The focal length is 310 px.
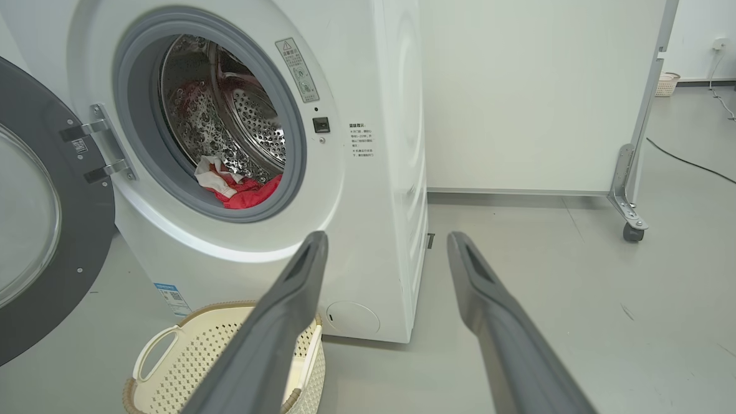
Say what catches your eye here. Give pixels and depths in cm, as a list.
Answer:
- clothes (242, 187): 62.1 cm

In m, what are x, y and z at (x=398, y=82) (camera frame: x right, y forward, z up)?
(0.043, 0.456, 0.177)

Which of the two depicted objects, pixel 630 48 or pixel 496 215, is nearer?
pixel 630 48

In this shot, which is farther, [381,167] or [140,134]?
[140,134]

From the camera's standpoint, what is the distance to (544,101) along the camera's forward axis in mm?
878

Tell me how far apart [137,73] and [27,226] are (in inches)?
10.96

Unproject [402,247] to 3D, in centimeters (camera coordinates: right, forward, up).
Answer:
(5.8, 51.6, -6.8)

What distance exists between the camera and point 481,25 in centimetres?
82.6

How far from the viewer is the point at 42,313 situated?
0.438 meters

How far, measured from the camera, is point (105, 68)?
49.4cm

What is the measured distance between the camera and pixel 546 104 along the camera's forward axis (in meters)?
0.880

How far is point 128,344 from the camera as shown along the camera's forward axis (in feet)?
2.423

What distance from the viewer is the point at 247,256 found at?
59.3 centimetres

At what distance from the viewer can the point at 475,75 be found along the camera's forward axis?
0.884 metres

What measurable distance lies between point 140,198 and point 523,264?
2.996 ft

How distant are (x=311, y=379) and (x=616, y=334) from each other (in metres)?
0.623

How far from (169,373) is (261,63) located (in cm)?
53.2

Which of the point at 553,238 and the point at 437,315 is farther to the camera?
the point at 553,238
